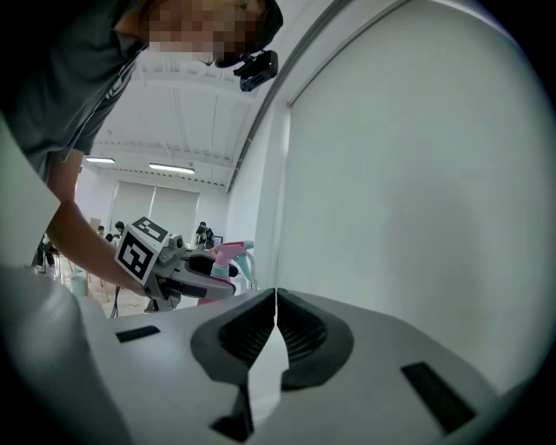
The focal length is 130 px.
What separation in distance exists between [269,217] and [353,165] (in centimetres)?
63.3

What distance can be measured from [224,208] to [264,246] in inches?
152.85

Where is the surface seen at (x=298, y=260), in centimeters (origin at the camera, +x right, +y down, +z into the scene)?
(11.6, 21.3, 71.6)

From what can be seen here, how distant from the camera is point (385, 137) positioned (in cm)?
34.2

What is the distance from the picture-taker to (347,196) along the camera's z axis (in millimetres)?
488

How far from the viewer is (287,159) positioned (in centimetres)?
102.0

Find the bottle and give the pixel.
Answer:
[221,255]

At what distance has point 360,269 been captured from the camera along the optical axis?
0.391m

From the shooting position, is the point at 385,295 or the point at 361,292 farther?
the point at 361,292

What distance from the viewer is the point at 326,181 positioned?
60.6cm

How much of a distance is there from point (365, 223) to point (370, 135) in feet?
1.155

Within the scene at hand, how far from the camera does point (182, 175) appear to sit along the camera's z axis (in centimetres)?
351.6

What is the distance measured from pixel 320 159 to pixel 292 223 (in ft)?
1.371

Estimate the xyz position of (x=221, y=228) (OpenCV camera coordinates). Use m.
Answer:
(-1.884, 0.197, 4.239)

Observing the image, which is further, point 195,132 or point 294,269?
point 195,132

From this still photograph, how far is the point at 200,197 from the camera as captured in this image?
4.031 m

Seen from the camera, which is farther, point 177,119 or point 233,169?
point 233,169

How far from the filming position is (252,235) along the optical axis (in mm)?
960
